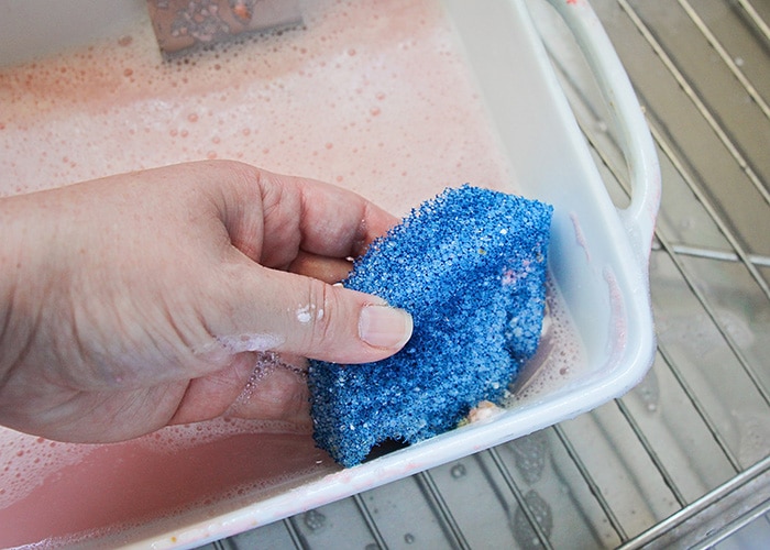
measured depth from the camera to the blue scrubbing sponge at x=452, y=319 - 33.0 cm
